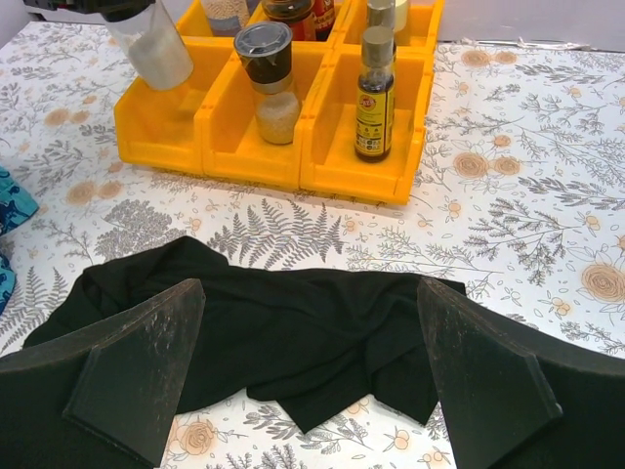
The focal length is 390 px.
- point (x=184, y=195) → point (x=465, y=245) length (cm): 33.6
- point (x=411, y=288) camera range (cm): 36.0
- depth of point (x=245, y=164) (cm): 44.0
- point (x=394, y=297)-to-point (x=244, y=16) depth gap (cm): 17.1
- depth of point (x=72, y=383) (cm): 7.0
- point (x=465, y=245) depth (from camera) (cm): 39.9
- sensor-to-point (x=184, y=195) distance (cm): 48.0
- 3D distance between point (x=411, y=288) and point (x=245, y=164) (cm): 22.9
